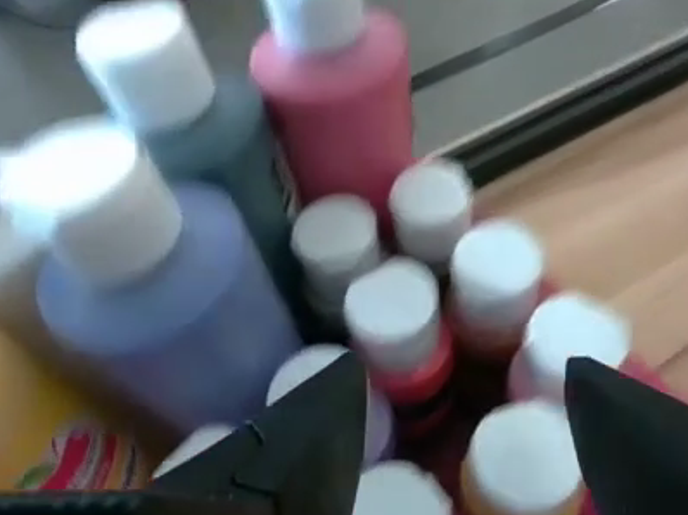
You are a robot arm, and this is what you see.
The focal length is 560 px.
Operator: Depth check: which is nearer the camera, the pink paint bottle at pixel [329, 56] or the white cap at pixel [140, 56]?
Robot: the white cap
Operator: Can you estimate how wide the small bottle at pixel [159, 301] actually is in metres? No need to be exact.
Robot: 0.05 metres
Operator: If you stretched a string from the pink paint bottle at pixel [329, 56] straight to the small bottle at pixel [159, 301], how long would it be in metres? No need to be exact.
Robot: 0.09 metres
